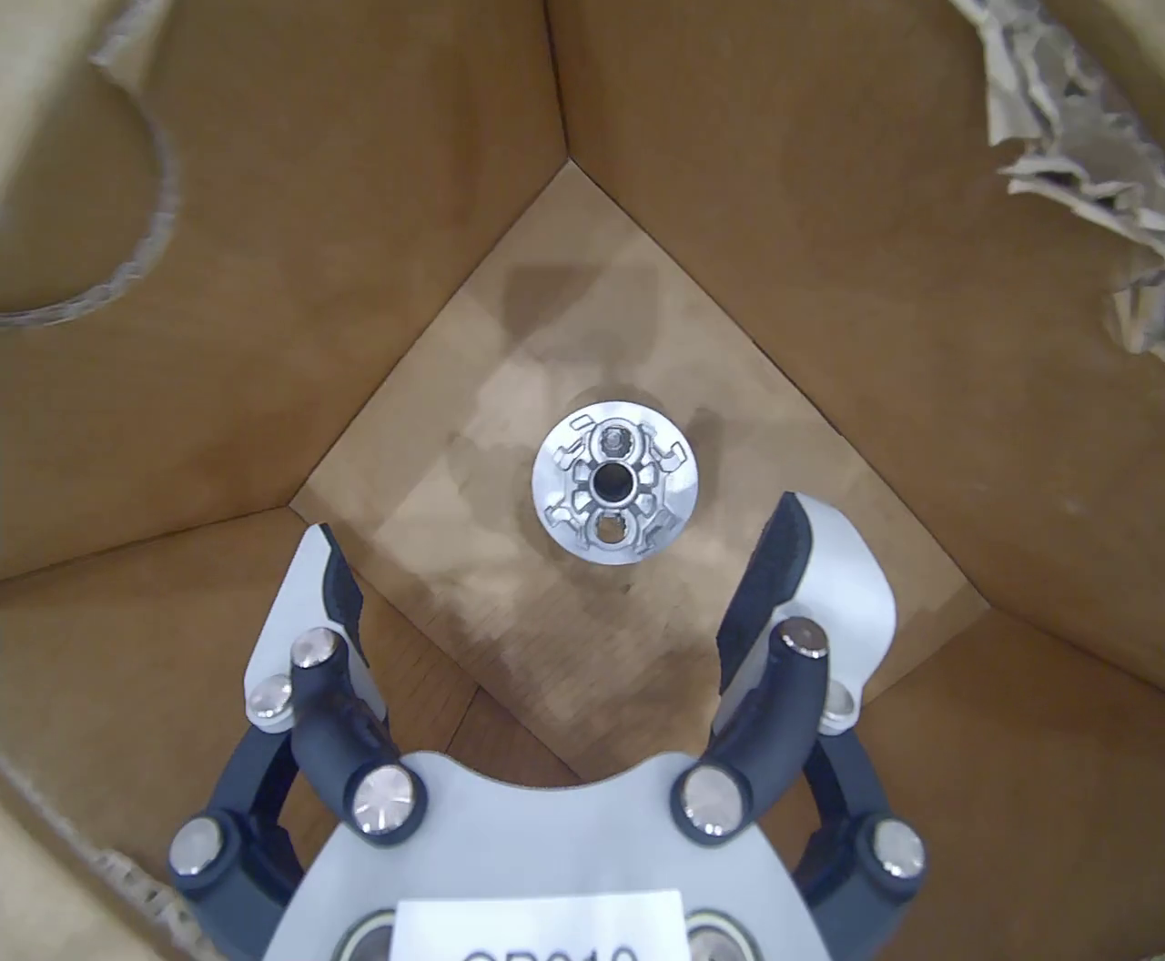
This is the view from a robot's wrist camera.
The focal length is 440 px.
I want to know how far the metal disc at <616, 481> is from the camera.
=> 157 mm
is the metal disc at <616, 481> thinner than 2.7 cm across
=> no
